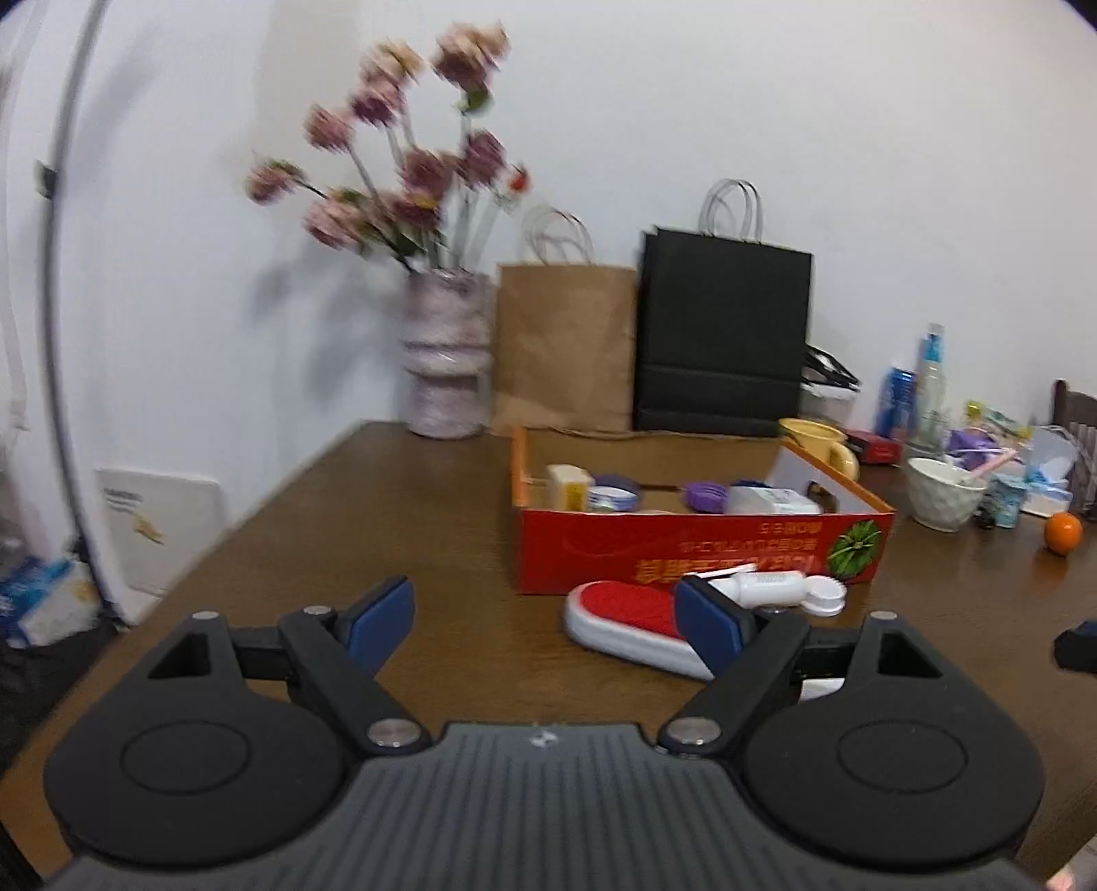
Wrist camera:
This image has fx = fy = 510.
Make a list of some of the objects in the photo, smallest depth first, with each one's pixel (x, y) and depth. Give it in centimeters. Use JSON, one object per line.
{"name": "red and white case", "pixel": [633, 623], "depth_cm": 30.2}
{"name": "white bottle", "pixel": [749, 590], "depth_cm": 35.1}
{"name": "white round cap", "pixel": [825, 596], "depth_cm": 35.2}
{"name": "red cardboard box", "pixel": [557, 552], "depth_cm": 36.2}
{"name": "white textured bowl", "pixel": [939, 498], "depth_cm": 49.1}
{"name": "purple lid", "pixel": [707, 497], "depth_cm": 53.0}
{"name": "yellow mug", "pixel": [824, 442], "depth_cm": 59.9}
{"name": "flower vase", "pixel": [446, 336], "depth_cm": 68.4}
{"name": "black paper bag", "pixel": [722, 322], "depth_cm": 68.7}
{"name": "brown paper bag", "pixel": [565, 342], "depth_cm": 74.3}
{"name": "red cardboard box", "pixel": [869, 448], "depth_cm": 74.5}
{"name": "white bottle", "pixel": [931, 380], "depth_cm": 76.1}

